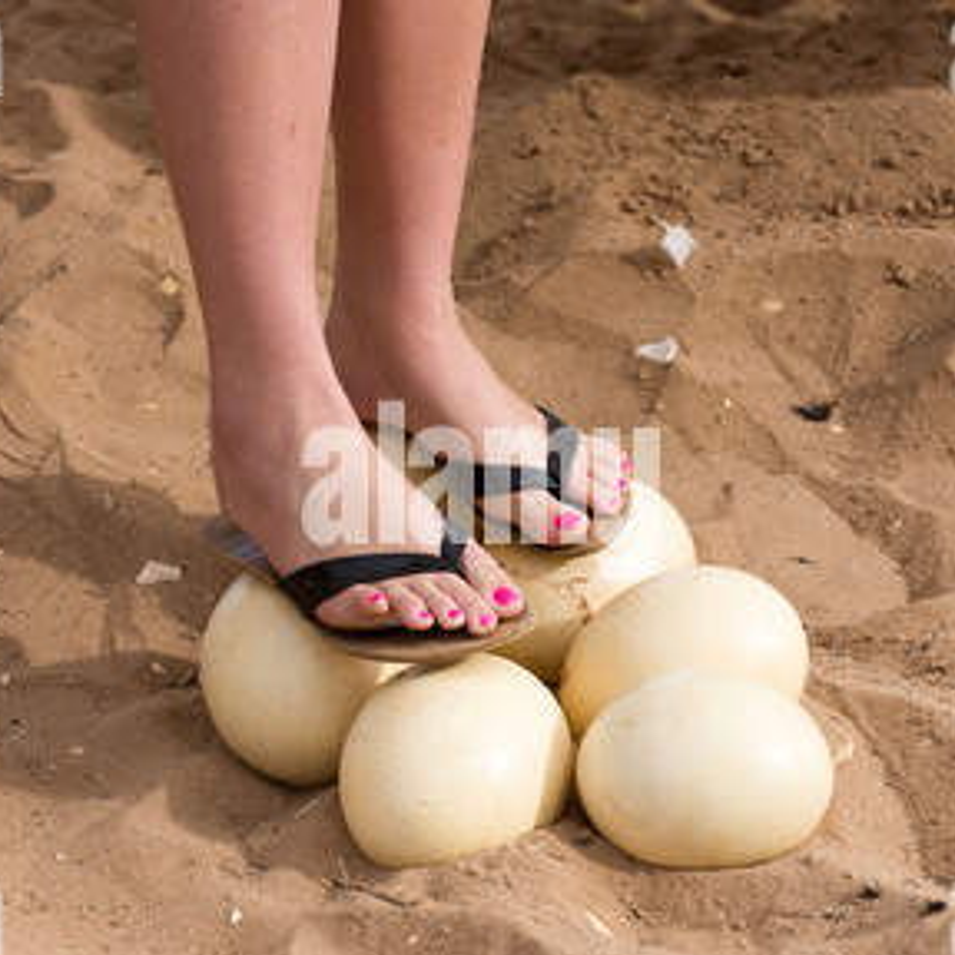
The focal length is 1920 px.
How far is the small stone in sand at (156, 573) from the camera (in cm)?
325.8
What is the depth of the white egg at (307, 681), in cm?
268.2
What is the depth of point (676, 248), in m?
4.055
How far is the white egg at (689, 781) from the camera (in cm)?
241.6
